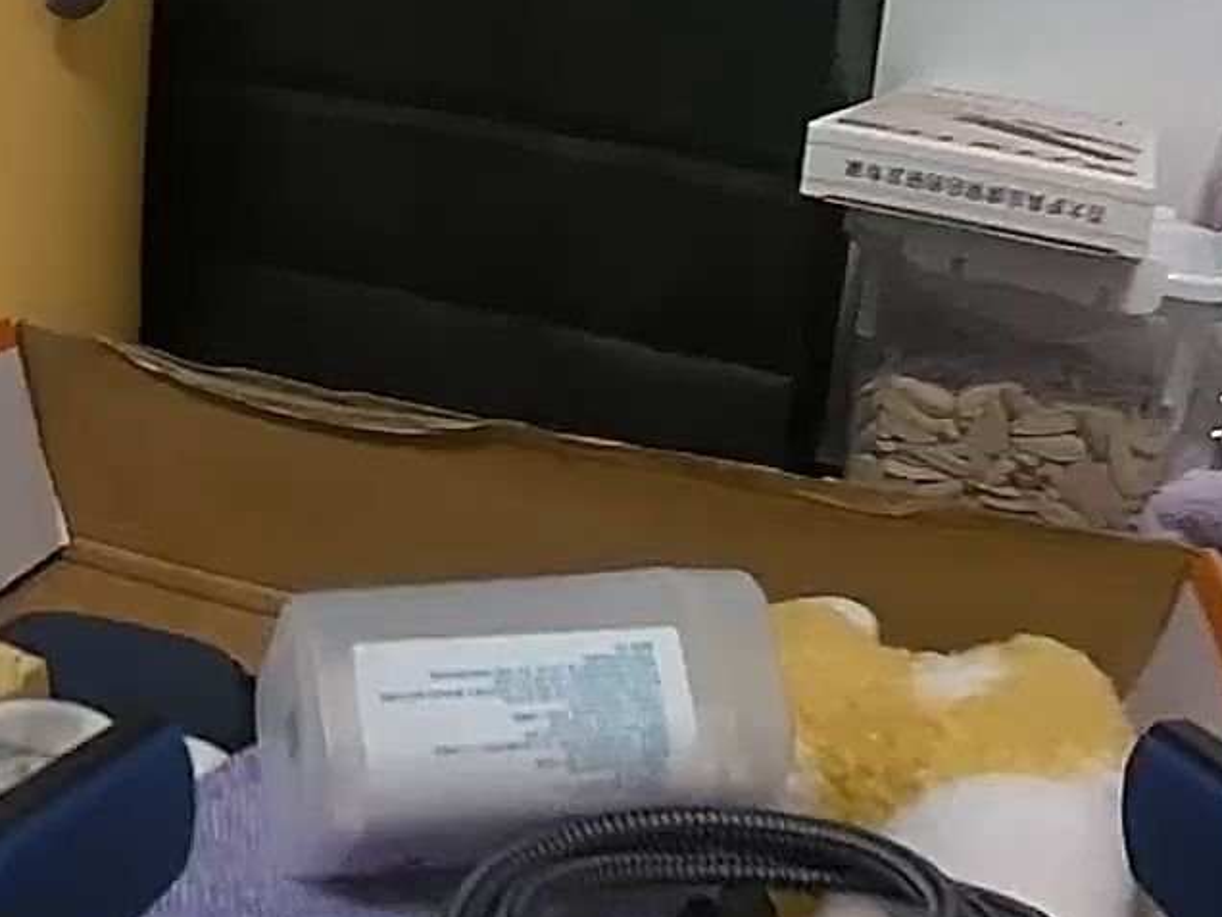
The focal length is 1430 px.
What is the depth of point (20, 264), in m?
0.377
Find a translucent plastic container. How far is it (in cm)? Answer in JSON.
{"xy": [1019, 379], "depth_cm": 42.0}
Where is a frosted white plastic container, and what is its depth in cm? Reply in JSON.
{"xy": [421, 718], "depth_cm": 21.5}
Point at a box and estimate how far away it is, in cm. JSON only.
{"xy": [122, 483], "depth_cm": 37.9}
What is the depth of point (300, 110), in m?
0.478
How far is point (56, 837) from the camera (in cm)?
10.2
